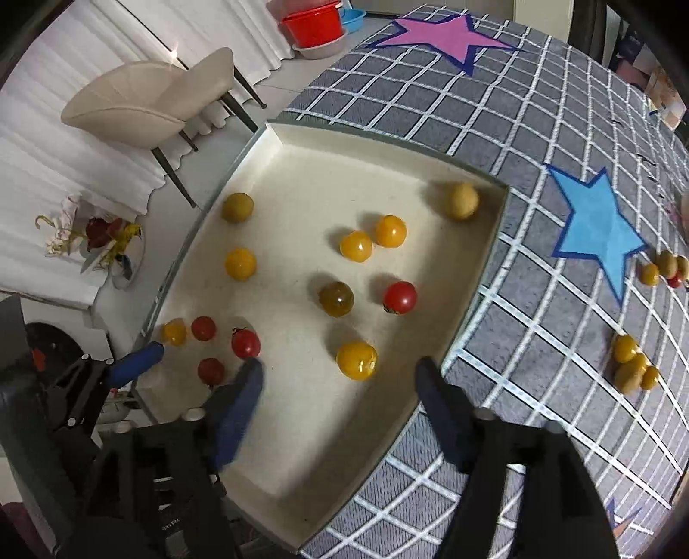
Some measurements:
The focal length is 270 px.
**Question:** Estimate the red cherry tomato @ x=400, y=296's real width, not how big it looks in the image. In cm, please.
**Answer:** 2.0cm

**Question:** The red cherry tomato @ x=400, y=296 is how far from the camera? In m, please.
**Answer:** 0.153m

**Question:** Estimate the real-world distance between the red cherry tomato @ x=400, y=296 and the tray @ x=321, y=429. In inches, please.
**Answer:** 4.1in

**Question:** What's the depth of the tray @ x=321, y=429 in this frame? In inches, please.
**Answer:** 6.5in

